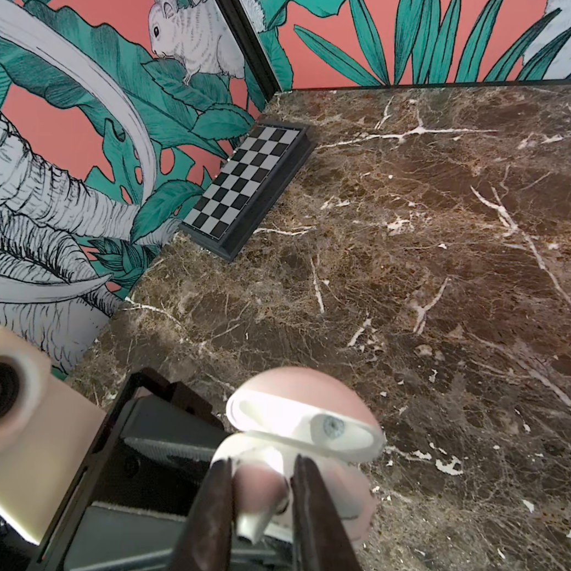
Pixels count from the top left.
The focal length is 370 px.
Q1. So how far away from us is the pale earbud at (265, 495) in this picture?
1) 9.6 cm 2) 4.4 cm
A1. 1

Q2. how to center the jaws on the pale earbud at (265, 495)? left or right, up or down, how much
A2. Right 0.3 cm, down 0.5 cm.

